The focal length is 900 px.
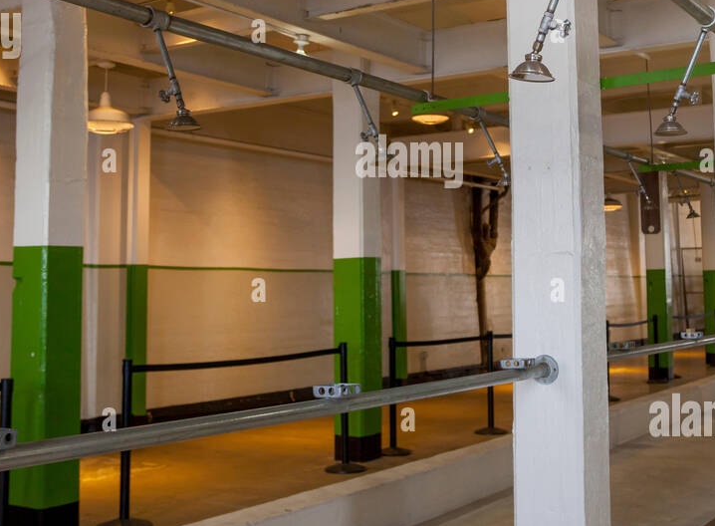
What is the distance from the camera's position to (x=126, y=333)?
9.27 metres

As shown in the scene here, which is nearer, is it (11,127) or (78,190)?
(78,190)

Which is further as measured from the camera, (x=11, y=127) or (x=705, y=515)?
(x=11, y=127)

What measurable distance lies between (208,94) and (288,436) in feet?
11.2

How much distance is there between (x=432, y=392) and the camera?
3.12 meters

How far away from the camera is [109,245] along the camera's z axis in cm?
918

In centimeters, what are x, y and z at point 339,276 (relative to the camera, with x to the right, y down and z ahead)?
(-15, 11, 780)

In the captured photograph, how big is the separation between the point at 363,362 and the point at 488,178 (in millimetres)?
7487

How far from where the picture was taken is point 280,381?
36.9 feet

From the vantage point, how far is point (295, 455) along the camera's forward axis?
7747 millimetres

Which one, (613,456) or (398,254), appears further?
(398,254)

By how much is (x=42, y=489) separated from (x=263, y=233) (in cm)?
613

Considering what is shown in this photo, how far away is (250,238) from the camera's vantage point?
1095 cm

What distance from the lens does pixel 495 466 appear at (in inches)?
266

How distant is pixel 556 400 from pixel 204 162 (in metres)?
7.54

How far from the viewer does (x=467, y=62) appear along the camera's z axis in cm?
757

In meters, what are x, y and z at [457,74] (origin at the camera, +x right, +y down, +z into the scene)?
(0.87, -1.63, 7.64)

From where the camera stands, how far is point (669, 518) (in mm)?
5536

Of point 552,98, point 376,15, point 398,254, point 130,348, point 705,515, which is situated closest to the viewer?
point 552,98

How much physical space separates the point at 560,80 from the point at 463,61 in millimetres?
4256

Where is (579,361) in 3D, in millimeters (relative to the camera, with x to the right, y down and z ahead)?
(840, 371, 3384)

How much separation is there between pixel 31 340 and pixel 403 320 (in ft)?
18.8

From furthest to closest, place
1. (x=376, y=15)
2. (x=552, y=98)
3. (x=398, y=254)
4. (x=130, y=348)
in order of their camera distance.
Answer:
(x=398, y=254)
(x=130, y=348)
(x=376, y=15)
(x=552, y=98)
